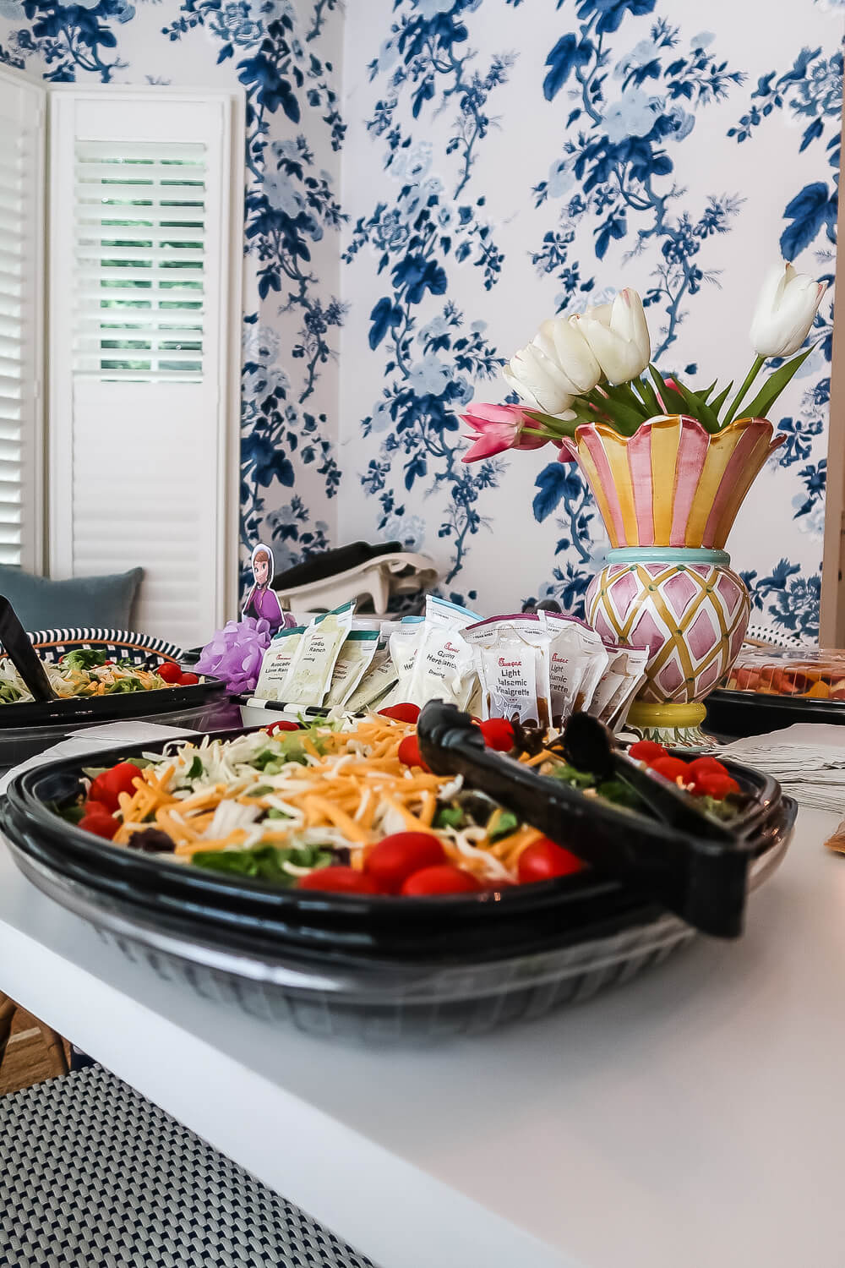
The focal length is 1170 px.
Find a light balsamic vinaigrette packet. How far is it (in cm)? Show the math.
Position in the image: (513, 667)
Edges: (502, 616), (526, 722)
Apparent size = sqrt((526 - 502)**2 + (722 - 616)**2) = 109 px
Actual size ~ 9.7 cm
Depth = focal length * actual size / apparent size = 1170 * 9.7 / 109 = 104.1 cm
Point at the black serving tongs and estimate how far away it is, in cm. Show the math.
Position in the image: (602, 826)
Edges: (420, 717), (744, 892)
Apparent size = sqrt((744 - 420)**2 + (892 - 717)**2) = 368 px
Actual size ~ 17.7 cm
Depth = focal length * actual size / apparent size = 1170 * 17.7 / 368 = 56.3 cm
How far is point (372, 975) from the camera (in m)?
0.548
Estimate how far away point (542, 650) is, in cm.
103.9
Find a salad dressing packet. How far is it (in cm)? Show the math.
Position in the image: (442, 657)
Edges: (438, 699), (449, 601)
Apparent size = sqrt((449 - 438)**2 + (699 - 601)**2) = 99 px
Actual size ~ 9.4 cm
Depth = focal length * actual size / apparent size = 1170 * 9.4 / 99 = 111.1 cm
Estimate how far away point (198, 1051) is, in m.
0.592
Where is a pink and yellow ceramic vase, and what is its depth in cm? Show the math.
Position in the image: (673, 554)
Edges: (673, 415), (673, 742)
Apparent size = 742 - 415 = 327 px
Actual size ~ 33.3 cm
Depth = focal length * actual size / apparent size = 1170 * 33.3 / 327 = 119.1 cm
